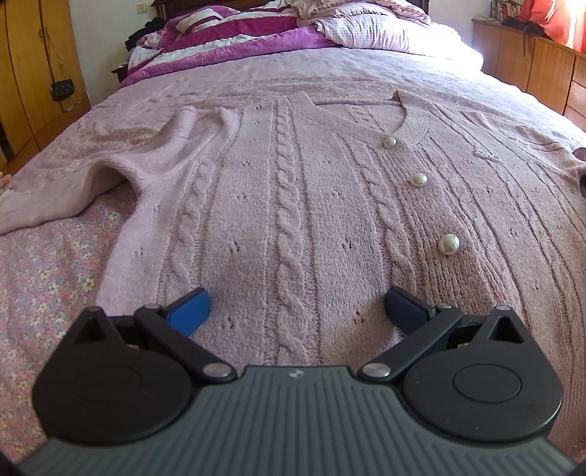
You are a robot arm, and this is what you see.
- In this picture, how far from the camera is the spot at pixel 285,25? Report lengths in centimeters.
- Roughly 124.4 cm.
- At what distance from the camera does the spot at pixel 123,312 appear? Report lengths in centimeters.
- Maybe 13.4 cm.
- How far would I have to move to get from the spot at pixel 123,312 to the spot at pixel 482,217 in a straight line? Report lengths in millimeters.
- Around 259 mm, point to point.
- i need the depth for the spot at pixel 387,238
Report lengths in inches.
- 6.4 in, roughly.
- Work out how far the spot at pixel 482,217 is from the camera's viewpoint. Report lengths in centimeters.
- Estimated at 17.6 cm.
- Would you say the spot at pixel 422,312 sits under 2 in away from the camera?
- no
